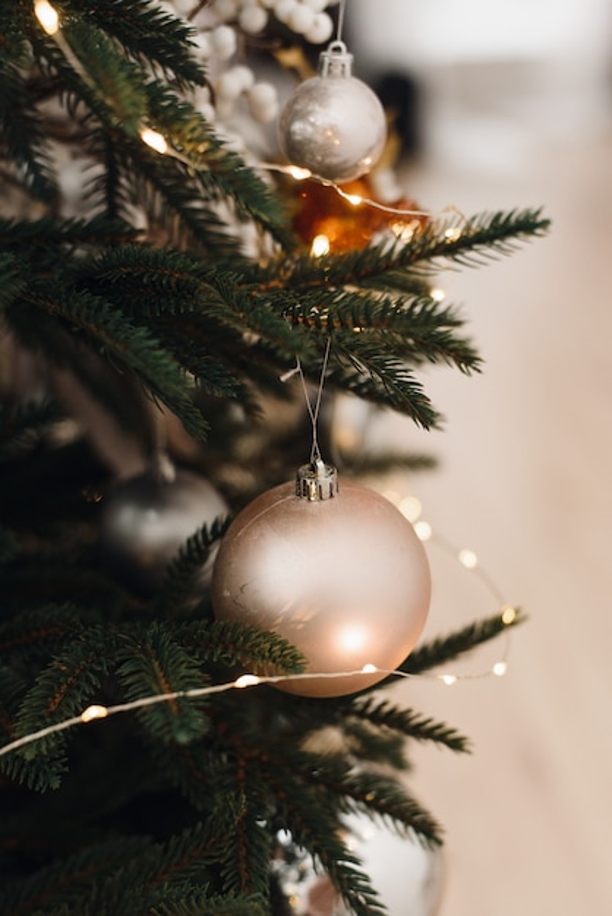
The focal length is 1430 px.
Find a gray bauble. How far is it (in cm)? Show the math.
Position in the image: (154, 524)
Edge pixels: (109, 571), (201, 477)
Apparent size = sqrt((201 - 109)^2 + (571 - 477)^2) = 132 px
Physical size ≈ 6.2 cm
Depth = focal length * physical size / apparent size = 1430 * 6.2 / 132 = 67.2 cm
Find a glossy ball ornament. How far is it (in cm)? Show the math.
Position in the image: (325, 577)
Edge pixels: (249, 504), (404, 656)
Apparent size = sqrt((404 - 249)^2 + (656 - 504)^2) = 217 px
Physical size ≈ 7.9 cm
Depth = focal length * physical size / apparent size = 1430 * 7.9 / 217 = 52.1 cm
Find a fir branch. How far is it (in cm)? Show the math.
Position in the image: (412, 253)
Edge pixels: (262, 280), (549, 224)
Apparent size = sqrt((549 - 262)^2 + (280 - 224)^2) = 292 px
Physical size ≈ 11.0 cm
Depth = focal length * physical size / apparent size = 1430 * 11.0 / 292 = 53.9 cm
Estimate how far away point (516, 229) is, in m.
0.525
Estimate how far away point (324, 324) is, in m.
0.506
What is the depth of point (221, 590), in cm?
53.0
